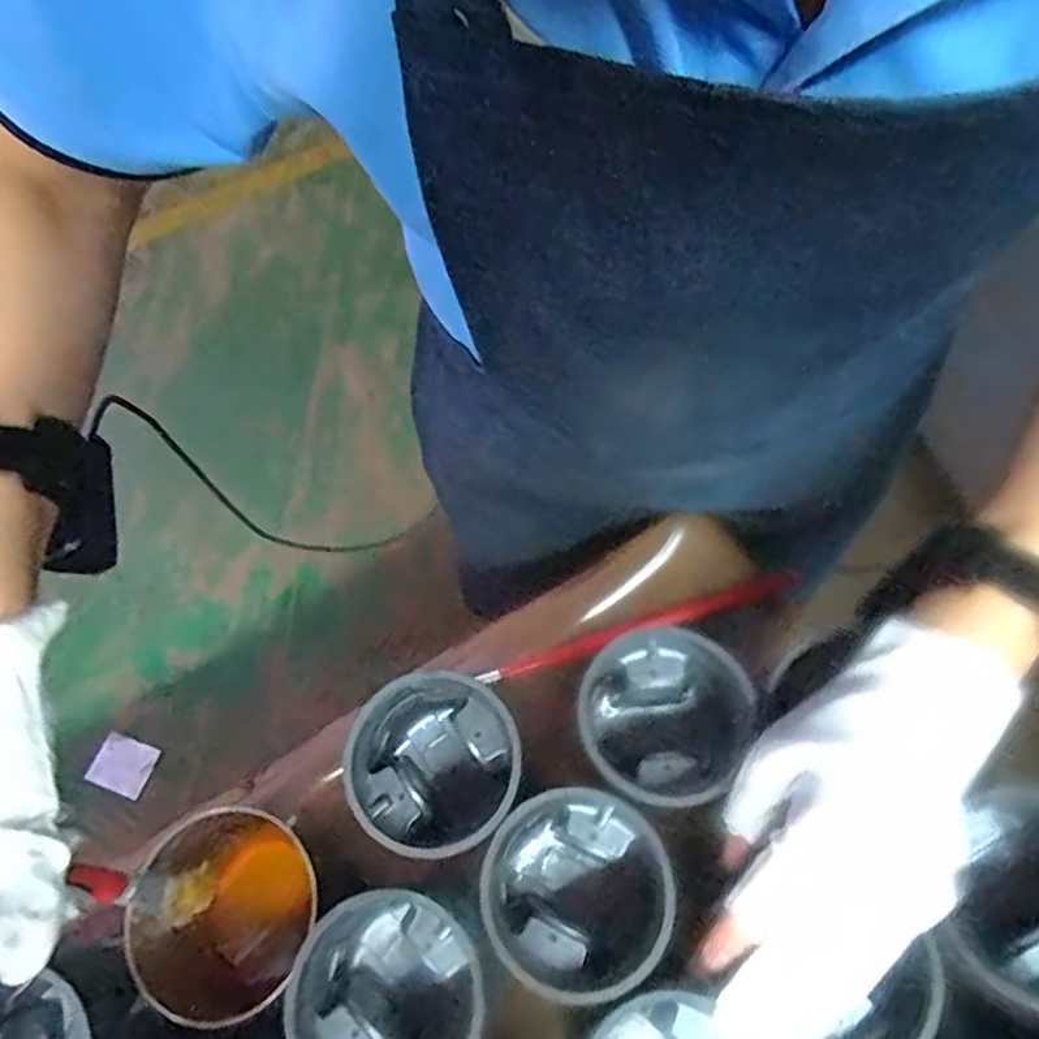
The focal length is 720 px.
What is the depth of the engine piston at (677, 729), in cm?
40.3
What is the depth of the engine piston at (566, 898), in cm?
37.3
